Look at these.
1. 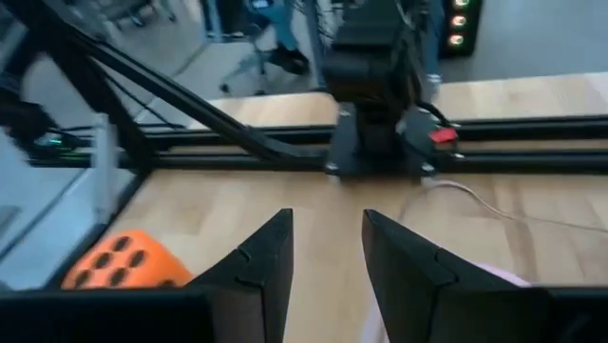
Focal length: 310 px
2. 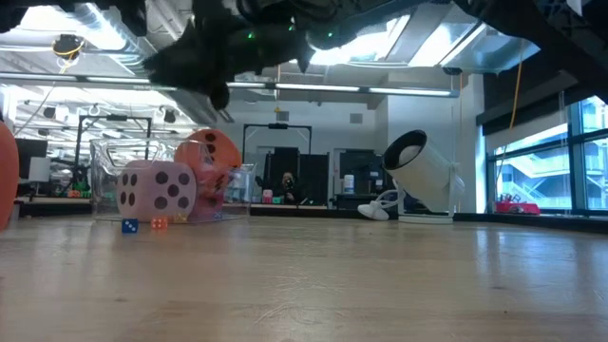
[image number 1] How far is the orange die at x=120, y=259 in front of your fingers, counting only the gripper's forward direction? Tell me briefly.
Estimated 12.2 centimetres.
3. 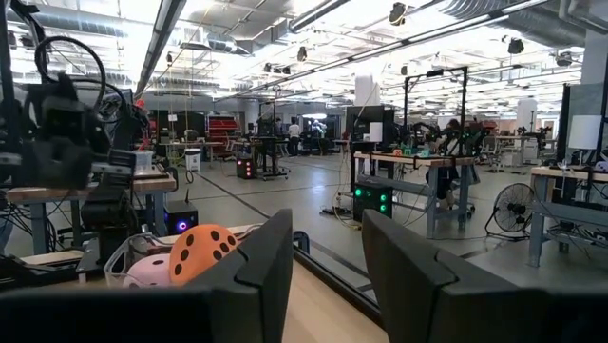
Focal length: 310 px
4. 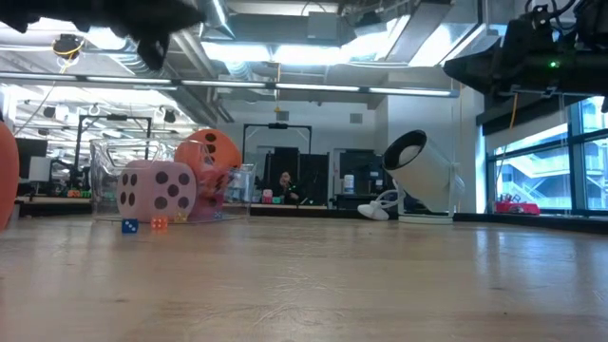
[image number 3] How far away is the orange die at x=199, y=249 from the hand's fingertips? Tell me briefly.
38.3 centimetres.
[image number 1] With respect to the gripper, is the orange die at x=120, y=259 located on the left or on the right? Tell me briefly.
For the orange die at x=120, y=259, it's left.
